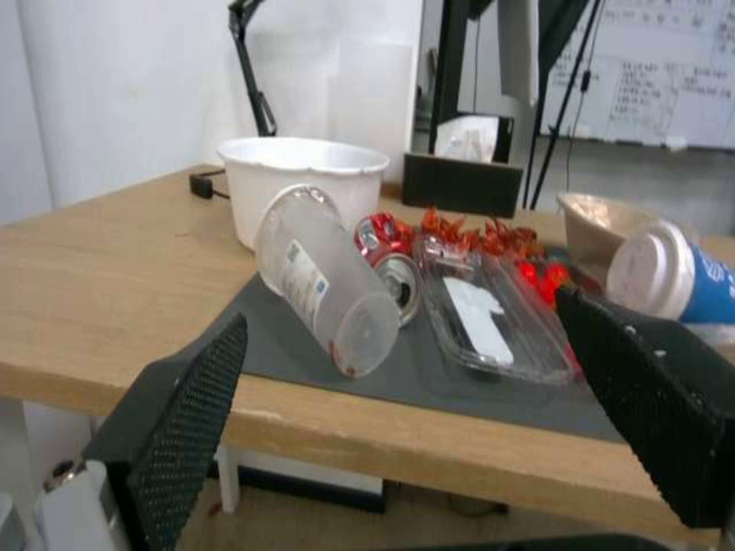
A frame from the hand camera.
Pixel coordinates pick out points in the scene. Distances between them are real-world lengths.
| the spot at <309, 524> → the spot at <626, 82> length | 255.4 centimetres |
| camera-to-spot at <519, 134> distance | 253.4 centimetres |
| straight-line distance the spot at <529, 336> to the spot at <519, 134> | 252.3 centimetres |
| the spot at <524, 319> → the spot at <661, 259> length | 13.2 centimetres |
| far object the spot at <529, 336> vs the spot at <56, 162> | the spot at <56, 162> |
| the spot at <524, 319> distance to camera | 33.0 centimetres |
| the spot at <626, 82> vs the spot at <661, 259> farther | the spot at <626, 82> |
